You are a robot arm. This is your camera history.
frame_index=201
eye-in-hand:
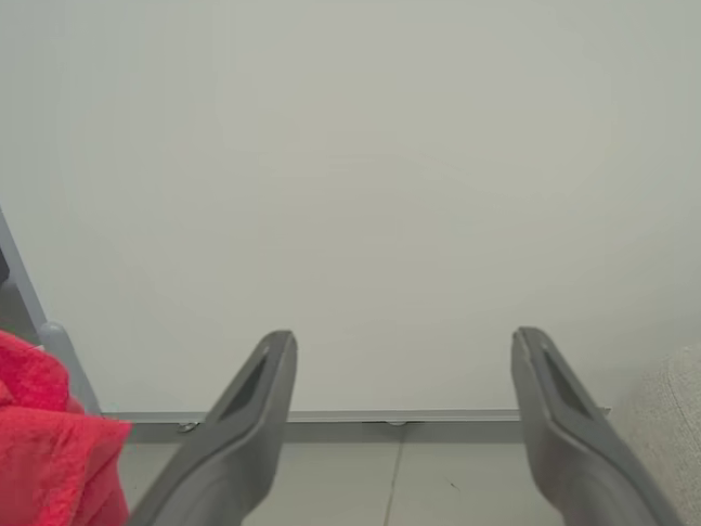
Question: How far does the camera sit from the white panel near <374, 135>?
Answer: Roughly 62.5 cm.

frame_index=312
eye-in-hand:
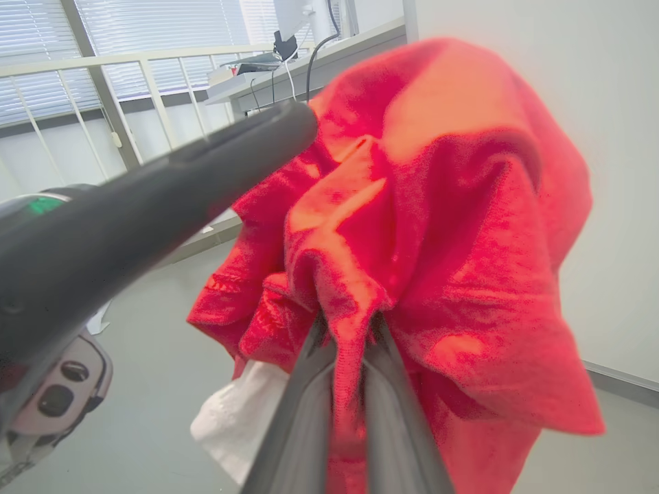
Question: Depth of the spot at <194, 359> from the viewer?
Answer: Roughly 114.3 cm.

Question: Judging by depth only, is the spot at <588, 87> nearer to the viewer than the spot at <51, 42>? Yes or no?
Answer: Yes.

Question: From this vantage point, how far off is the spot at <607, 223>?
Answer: Roughly 53.4 cm.

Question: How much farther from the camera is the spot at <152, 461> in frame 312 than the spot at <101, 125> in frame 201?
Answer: 11.0 cm.

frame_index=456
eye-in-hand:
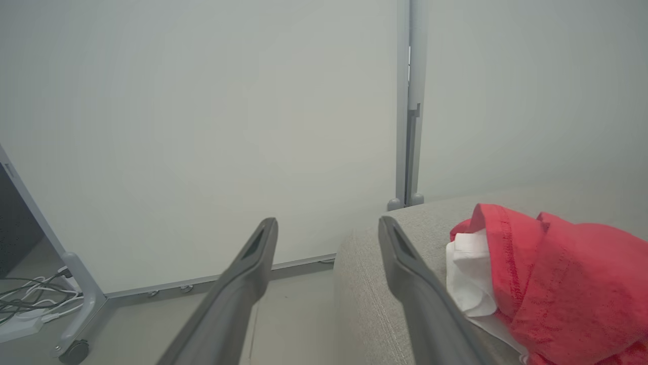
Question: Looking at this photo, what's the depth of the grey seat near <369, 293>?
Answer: Roughly 31.9 cm.

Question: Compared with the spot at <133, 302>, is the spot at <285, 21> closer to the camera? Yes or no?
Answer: Yes.

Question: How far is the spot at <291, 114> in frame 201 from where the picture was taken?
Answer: Roughly 63.2 cm.

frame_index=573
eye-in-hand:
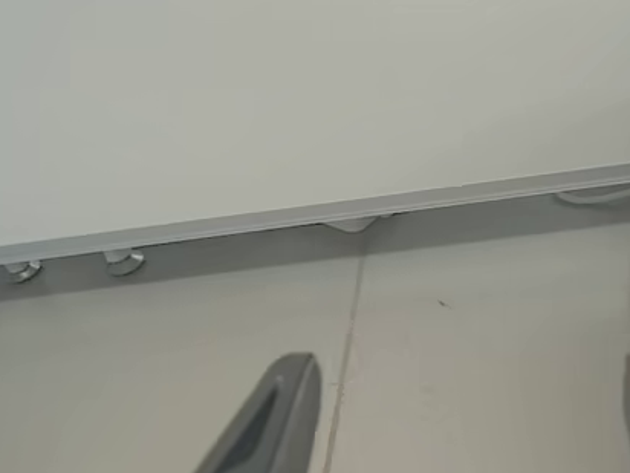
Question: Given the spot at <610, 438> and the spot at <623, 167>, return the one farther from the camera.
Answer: The spot at <623, 167>.

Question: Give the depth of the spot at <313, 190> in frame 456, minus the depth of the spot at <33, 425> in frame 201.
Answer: 48.7 cm.

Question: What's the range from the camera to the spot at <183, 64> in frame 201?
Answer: Roughly 63.1 cm.

